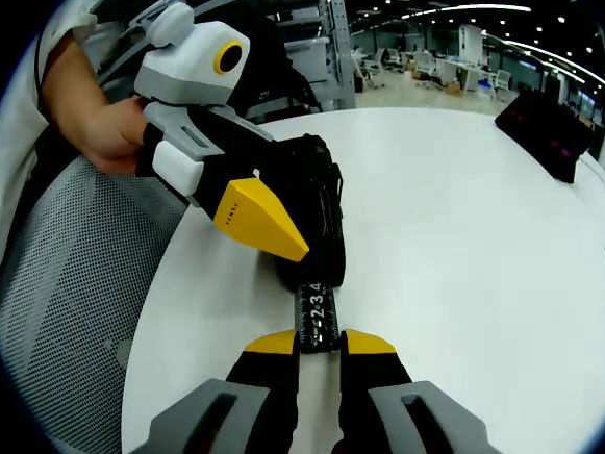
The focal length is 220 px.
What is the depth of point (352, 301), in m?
0.144
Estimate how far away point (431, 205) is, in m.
0.198
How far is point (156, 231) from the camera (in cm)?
22.0
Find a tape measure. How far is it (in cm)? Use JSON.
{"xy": [316, 325], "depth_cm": 11.2}
